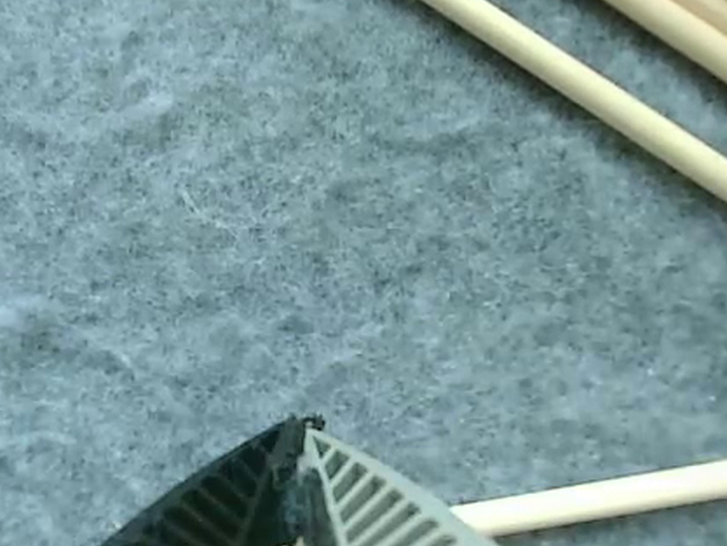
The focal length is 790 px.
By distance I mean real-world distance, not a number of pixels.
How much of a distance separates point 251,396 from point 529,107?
6.8 cm

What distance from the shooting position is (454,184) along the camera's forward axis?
0.137 m

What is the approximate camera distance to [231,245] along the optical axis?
13.7 centimetres

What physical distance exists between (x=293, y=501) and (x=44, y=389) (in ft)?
0.176

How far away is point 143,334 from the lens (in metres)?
0.135

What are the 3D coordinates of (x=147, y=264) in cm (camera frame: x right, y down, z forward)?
(-3.8, -0.2, 13.7)

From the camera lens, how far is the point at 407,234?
13.6 cm

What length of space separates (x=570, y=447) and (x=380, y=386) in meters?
0.032

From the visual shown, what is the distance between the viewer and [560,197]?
135mm

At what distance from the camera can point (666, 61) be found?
0.138 m

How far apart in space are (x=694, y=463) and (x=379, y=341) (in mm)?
54

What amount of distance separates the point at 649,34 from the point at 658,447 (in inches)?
2.72

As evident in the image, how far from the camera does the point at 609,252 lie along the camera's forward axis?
13.3 cm

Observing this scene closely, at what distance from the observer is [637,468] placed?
128 millimetres

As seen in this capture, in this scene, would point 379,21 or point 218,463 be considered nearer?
point 218,463

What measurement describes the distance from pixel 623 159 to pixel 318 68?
54 mm

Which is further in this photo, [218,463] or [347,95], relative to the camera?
[347,95]

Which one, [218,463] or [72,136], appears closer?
[218,463]

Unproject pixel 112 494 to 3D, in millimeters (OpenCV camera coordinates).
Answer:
(-43, 38, 131)

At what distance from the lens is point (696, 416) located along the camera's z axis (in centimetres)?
12.9

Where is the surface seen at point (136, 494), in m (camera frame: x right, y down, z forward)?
(-0.039, 0.038, 0.131)
